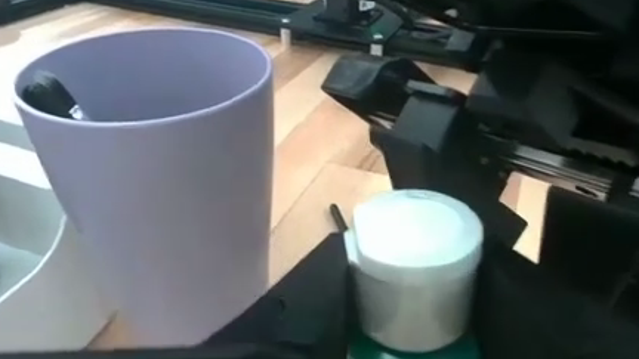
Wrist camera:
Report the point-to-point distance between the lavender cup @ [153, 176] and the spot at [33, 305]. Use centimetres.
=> 9.0
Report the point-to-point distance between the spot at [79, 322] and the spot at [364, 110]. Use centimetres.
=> 15.1
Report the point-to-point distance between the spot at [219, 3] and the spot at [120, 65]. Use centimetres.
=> 47.0
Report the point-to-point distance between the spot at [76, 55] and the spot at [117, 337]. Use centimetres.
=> 12.8
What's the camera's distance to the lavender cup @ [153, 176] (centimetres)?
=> 13.7
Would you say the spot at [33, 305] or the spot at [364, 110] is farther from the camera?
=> spot at [33, 305]
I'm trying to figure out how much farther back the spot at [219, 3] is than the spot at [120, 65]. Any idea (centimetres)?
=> 43.1
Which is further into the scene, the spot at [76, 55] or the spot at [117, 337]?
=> spot at [117, 337]
